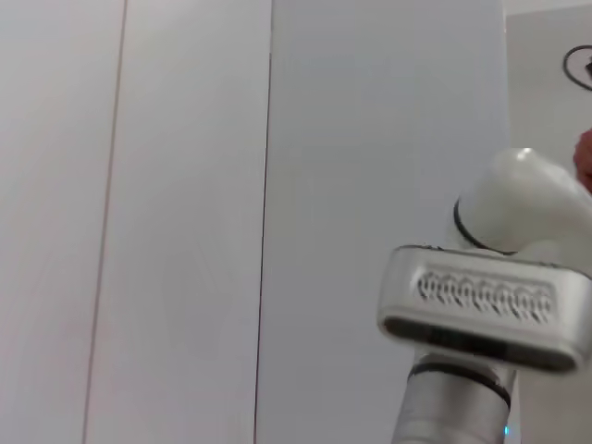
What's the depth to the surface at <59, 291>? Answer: Estimated at 53.3 centimetres.
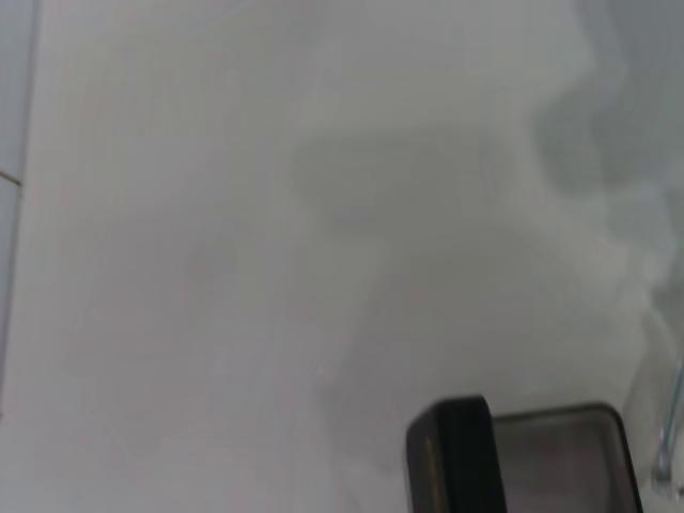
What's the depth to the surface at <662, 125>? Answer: Estimated at 29.8 centimetres.
